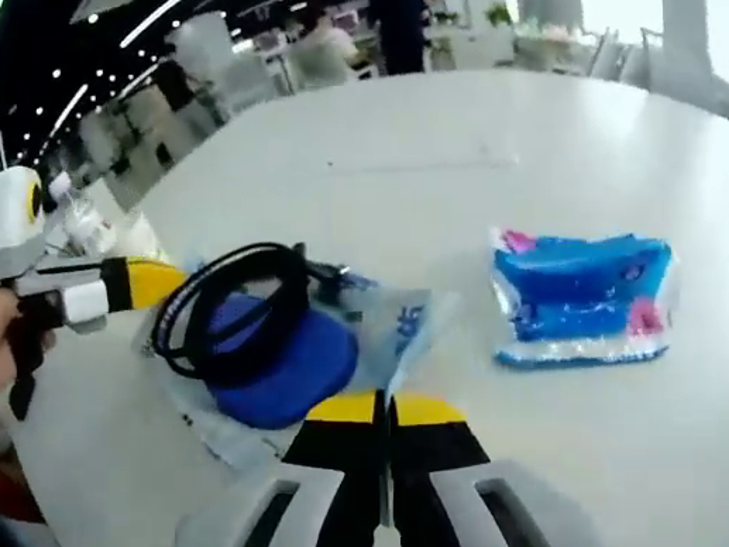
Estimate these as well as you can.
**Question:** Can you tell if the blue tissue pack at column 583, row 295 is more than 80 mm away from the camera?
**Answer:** yes

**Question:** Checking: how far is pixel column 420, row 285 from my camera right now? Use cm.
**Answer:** 20.9 cm

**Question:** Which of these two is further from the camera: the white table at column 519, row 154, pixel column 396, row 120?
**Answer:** pixel column 396, row 120

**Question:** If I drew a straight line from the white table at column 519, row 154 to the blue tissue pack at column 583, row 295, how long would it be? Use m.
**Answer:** 0.225 m

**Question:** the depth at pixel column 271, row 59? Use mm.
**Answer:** 2258 mm

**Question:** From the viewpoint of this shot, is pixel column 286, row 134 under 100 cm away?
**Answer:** yes

